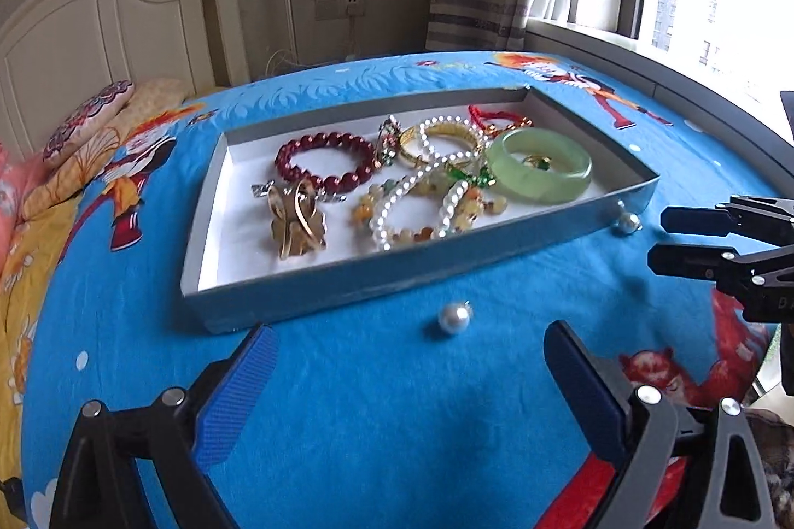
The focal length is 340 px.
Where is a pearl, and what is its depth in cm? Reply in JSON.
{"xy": [456, 316], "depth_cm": 14.2}
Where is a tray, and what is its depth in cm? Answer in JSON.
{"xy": [237, 284], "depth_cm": 12.5}
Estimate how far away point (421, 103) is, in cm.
28.3
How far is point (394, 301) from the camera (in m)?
0.159
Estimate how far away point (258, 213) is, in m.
0.203
